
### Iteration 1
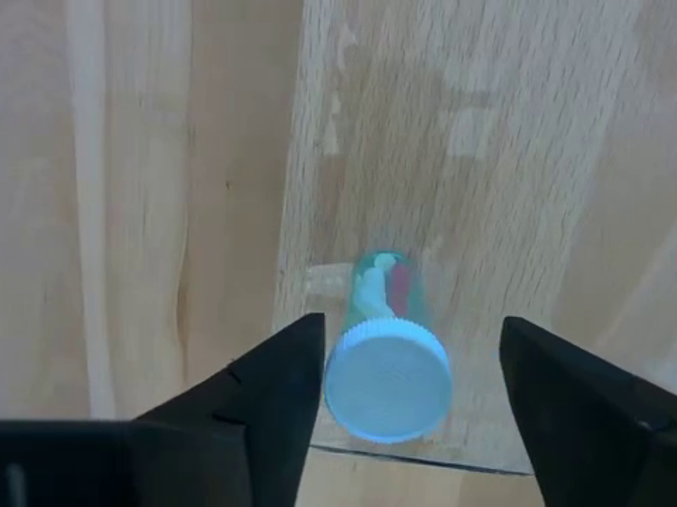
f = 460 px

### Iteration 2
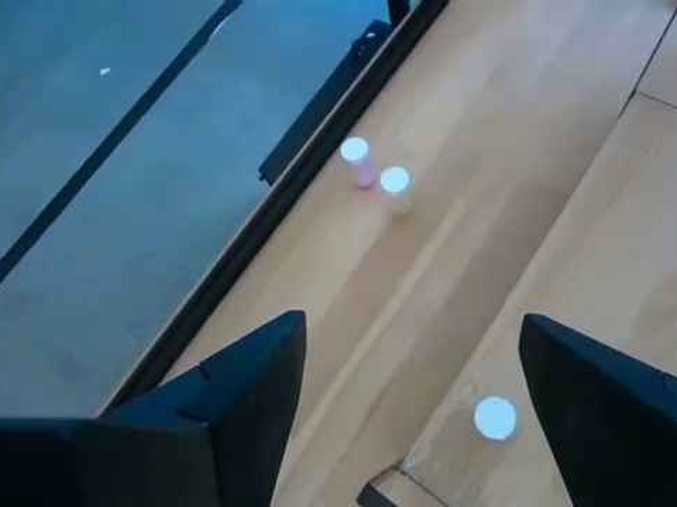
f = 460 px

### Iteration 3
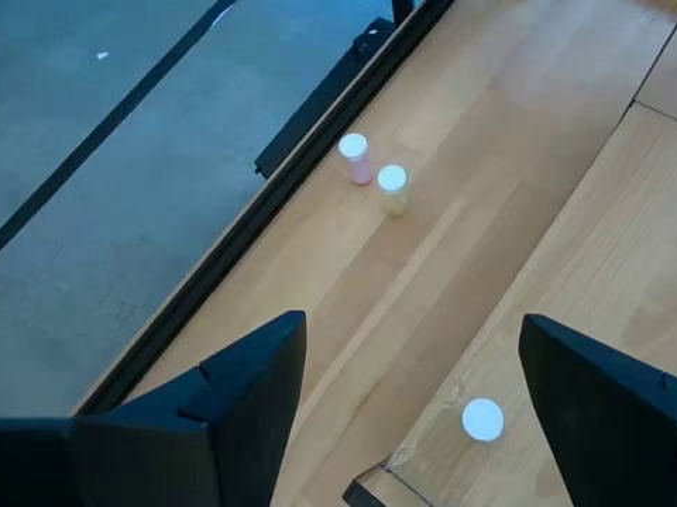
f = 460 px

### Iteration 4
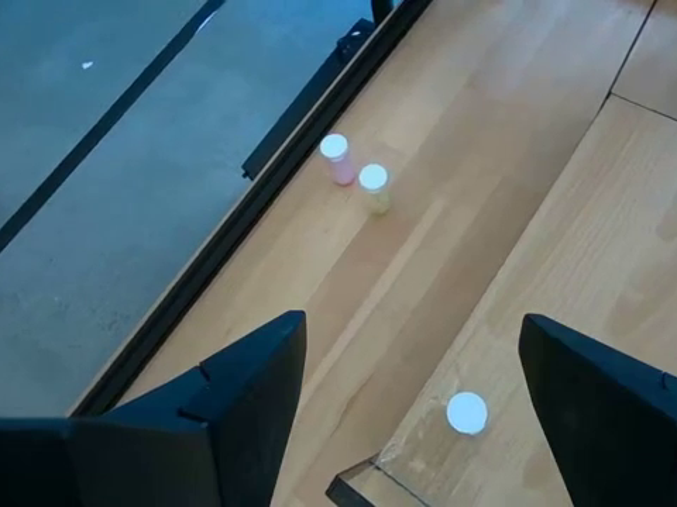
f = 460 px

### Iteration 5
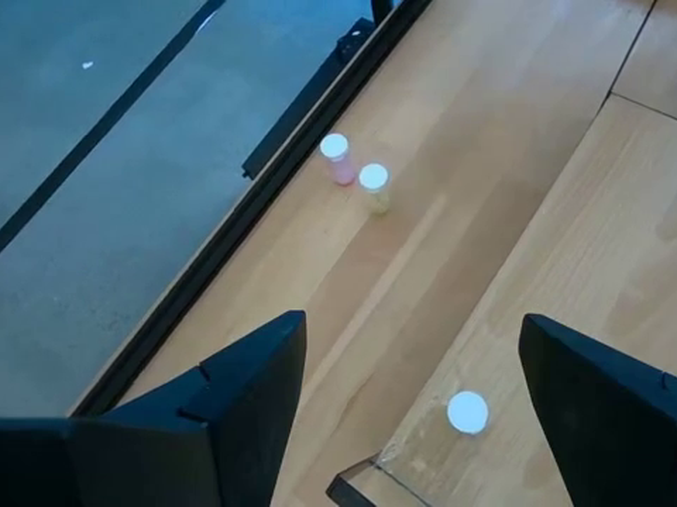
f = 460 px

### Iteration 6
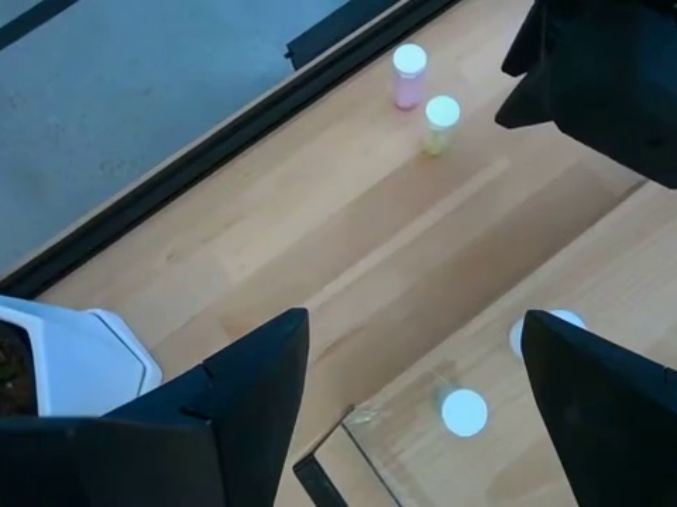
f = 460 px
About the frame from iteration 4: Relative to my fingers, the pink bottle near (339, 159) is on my left.
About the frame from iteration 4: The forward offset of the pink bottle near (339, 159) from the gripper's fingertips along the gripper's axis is 35.2 cm.
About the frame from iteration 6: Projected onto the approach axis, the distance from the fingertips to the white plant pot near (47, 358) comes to 11.7 cm.
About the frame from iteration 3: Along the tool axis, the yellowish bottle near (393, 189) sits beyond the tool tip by 31.8 cm.
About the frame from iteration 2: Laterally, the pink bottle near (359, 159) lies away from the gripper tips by 2.6 cm left.
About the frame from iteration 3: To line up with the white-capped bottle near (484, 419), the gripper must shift right.
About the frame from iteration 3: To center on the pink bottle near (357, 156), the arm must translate left.
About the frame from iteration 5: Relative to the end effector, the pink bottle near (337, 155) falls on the left.
